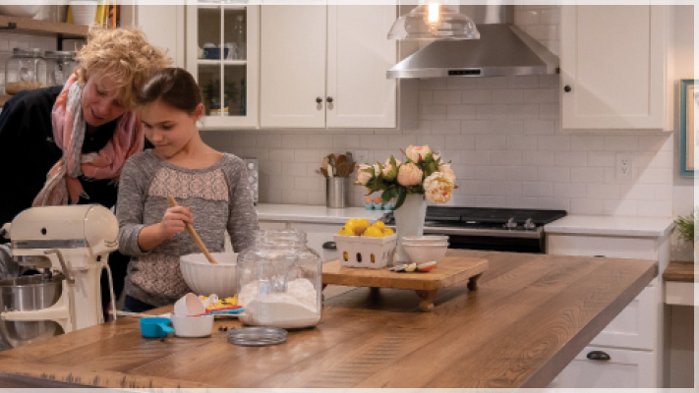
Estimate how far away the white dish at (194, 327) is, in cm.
204.5
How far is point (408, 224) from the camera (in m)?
2.699
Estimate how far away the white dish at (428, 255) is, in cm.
261.5
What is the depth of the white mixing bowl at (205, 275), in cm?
242.2
